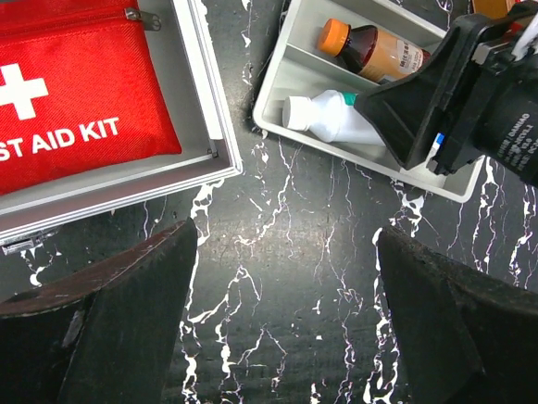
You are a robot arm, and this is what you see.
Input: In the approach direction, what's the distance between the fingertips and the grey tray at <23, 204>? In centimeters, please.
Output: Around 8.7 cm
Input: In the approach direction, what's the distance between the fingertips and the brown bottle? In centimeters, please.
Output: Around 20.0 cm
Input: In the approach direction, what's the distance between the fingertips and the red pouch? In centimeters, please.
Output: Around 12.4 cm
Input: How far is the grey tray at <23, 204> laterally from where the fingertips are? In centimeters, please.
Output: Left: 20.9 cm
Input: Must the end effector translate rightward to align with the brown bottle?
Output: Yes
